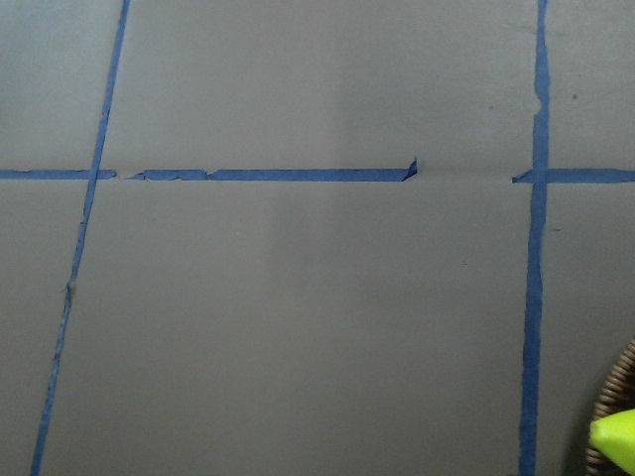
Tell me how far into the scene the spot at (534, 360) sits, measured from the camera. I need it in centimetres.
It's about 29.8 centimetres away.

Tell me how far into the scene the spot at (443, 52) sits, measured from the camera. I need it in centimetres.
It's about 35.7 centimetres away.

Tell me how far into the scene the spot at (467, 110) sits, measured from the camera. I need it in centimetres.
It's about 34.2 centimetres away.

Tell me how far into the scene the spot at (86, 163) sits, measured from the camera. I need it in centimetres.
It's about 45.4 centimetres away.

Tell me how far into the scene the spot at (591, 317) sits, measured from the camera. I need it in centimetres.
It's about 29.2 centimetres away.

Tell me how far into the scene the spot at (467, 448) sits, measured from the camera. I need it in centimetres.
It's about 30.0 centimetres away.

